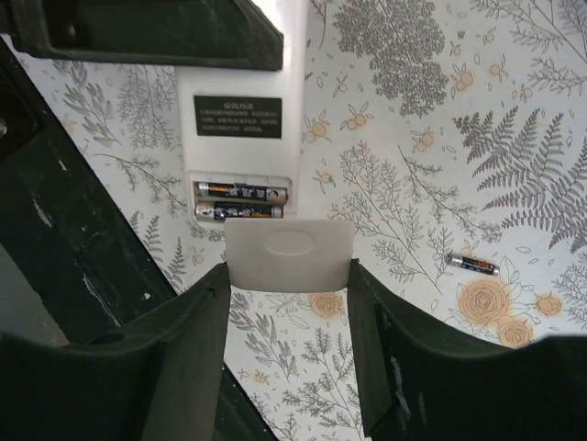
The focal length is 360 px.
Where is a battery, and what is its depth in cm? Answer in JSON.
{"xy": [276, 197], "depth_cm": 16.7}
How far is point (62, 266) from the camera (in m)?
0.35
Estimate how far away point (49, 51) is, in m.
0.12
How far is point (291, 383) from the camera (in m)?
0.34
